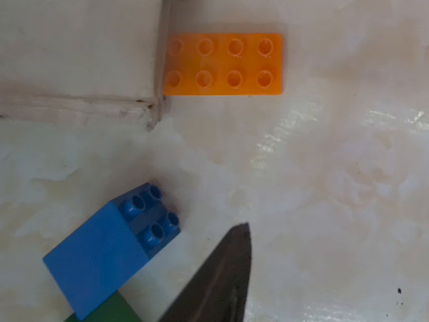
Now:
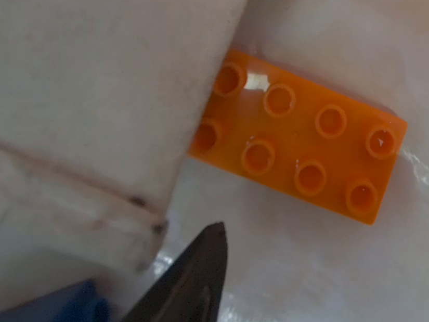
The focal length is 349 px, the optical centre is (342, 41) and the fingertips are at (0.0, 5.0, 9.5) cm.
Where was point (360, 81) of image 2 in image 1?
[252, 24]
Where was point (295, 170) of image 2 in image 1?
[224, 78]
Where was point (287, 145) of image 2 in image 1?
[216, 67]
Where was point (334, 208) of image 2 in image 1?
[254, 92]
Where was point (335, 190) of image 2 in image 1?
[248, 81]
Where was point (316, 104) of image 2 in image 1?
[225, 41]
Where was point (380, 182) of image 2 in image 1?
[275, 69]
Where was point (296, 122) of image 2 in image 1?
[216, 54]
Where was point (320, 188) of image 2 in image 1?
[240, 83]
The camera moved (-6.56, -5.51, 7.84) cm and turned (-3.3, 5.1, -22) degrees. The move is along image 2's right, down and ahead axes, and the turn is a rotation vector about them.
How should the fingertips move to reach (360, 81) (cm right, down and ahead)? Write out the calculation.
Same point in image 1: (252, 24)
Lens distortion: small
Corrected for the turn = (252, 24) rotated by (3.3, -5.1, 22) degrees = (235, -36)
Parallax in x = 235 - 360 = -125 px
Pixels from centre = 235 - 342 = -107 px
Depth = (focal length * move right - pixels from centre * move ahead) / parallax = (349 * (-6.56) - (-107) * 7.84) / (-125) = (-2289.44 - (-838.88)) / (-125) = -1450.56 / (-125) = 11.6 cm
Right of the camera = (x - centre x) * depth / focal length = (360 - 342) * 11.6 / 349 = 0.6 cm
Down from the camera = (y - centre y) * depth / focal length = (81 - 41) * 11.6 / 349 = 1.3 cm
From the fingertips = (right, down, depth) - fingertips = (0.6, 1.3, 11.6) - (0.0, 5.0, 9.5) = (0.6, -3.7, 2.1) cm
Is that point where the fingertips would close? no
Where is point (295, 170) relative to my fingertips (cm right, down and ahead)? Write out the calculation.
Same point in image 1: (224, 78)
Lens distortion: small
Corrected for the turn = (224, 78) rotated by (3.3, -5.1, 22) degrees = (187, 5)
Parallax in y = 5 - 170 = -165 px
Pixels from centre = 5 - 41 = -36 px
Depth = (focal length * move down - pixels from centre * move ahead) / parallax = (349 * (-5.51) - (-36) * 7.84) / (-165) = (-1922.99 - (-282.24)) / (-165) = -1640.75 / (-165) = 9.9 cm
Right of the camera ≈ -1.3 cm
Down from the camera ≈ 3.4 cm
From the fingertips = (right, down, depth) - fingertips = (-1.3, 3.4, 9.9) - (0.0, 5.0, 9.5) = (-1.3, -1.6, 0.4) cm
Is that point where the fingertips would close? maybe
